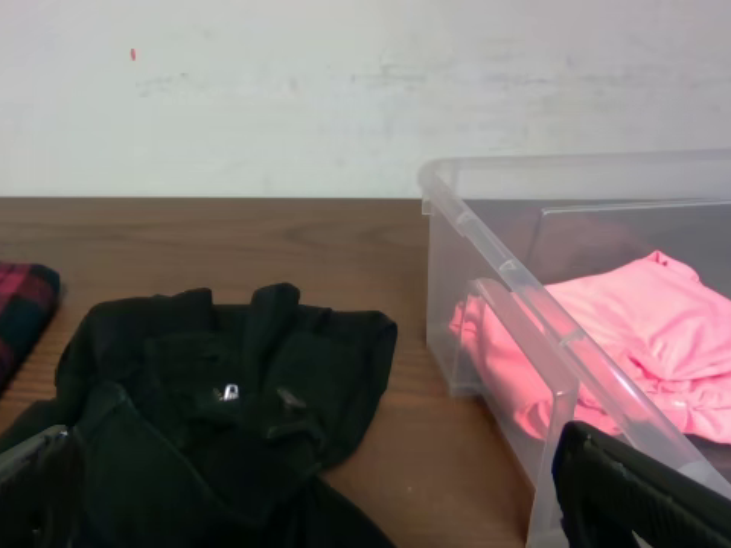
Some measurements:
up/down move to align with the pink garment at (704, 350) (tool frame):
86 mm down
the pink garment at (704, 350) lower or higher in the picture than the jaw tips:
Higher
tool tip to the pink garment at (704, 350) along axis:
157 mm
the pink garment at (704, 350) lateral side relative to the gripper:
Right
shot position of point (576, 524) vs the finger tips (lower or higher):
Lower
